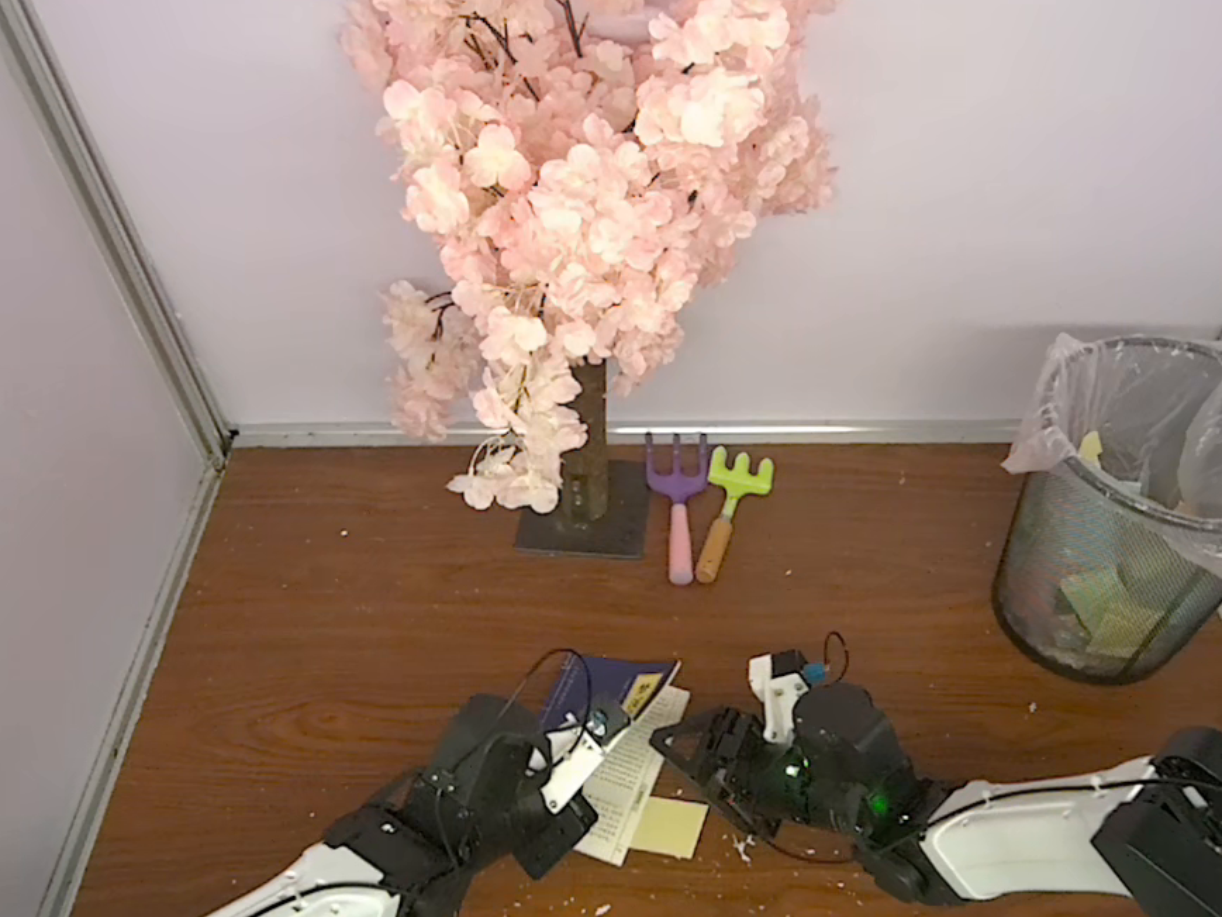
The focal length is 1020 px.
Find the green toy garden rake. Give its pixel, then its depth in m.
(734, 483), 1.187 m
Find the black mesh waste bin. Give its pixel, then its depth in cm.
(1090, 582), 94.1 cm
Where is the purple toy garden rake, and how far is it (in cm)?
(677, 485), 118.5 cm
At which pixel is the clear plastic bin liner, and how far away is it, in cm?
(1214, 450), 94.9 cm
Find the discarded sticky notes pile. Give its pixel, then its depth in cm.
(1118, 624), 91.7 cm
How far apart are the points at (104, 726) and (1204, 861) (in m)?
1.00
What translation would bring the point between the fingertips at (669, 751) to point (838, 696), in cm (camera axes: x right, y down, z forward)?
11.9, -7.3, -14.9
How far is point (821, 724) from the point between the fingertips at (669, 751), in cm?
20.6
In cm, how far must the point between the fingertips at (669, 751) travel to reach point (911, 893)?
26.1
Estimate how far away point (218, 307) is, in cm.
115.6
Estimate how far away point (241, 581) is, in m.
1.12
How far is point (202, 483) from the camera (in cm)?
127.0
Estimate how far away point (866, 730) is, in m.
0.71
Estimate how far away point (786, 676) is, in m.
0.86
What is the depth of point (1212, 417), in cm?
94.4
